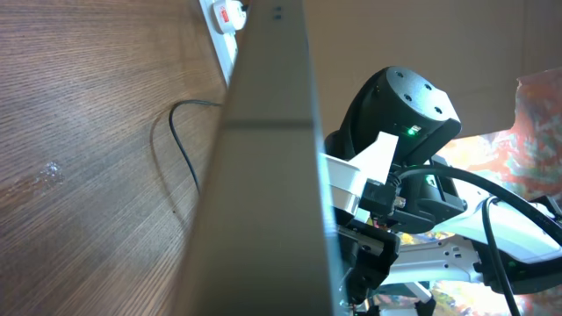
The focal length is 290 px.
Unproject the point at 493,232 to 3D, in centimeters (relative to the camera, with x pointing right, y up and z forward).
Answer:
(22.8, -7.9, 30.4)

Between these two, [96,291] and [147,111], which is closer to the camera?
[96,291]

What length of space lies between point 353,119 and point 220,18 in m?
0.332

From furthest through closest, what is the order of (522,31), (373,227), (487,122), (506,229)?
(487,122), (522,31), (506,229), (373,227)

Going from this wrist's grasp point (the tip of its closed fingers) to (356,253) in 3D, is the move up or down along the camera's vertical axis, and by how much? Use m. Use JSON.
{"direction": "down", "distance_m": 0.026}

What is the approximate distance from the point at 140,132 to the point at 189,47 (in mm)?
172

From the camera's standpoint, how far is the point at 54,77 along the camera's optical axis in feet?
0.717

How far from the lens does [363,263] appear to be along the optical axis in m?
0.198

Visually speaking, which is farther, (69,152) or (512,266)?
(512,266)

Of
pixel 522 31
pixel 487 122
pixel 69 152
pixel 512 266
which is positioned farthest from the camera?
pixel 487 122

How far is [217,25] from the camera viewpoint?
1.498ft

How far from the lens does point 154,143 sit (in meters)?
0.313

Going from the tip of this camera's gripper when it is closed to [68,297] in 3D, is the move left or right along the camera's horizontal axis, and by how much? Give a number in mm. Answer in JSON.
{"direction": "left", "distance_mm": 154}

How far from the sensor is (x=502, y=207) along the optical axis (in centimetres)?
29.5

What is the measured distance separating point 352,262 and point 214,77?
1.257 ft

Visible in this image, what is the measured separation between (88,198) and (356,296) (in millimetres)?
224

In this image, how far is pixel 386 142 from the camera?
15.3 cm

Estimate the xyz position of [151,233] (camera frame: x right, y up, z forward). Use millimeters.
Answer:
(-133, -76, 289)

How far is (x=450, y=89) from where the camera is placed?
2.706 feet

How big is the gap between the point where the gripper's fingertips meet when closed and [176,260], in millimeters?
263

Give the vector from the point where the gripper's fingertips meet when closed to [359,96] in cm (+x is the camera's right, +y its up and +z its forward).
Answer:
(6.4, 8.4, 13.3)

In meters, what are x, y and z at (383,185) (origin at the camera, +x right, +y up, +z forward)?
(0.047, -0.012, 0.131)

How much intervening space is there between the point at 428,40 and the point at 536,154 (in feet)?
7.814

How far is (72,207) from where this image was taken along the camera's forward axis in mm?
217

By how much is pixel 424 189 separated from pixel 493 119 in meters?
0.817

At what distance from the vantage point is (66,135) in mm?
221

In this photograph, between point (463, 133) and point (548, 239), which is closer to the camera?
point (548, 239)
